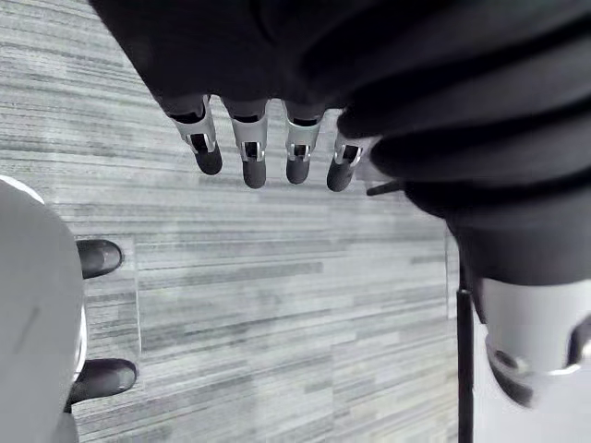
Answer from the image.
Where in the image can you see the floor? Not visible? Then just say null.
(276, 295)

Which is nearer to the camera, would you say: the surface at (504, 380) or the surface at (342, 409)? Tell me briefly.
Should be the surface at (504, 380).

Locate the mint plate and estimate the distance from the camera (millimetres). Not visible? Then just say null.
null

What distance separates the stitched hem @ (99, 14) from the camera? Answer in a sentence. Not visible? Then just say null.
null

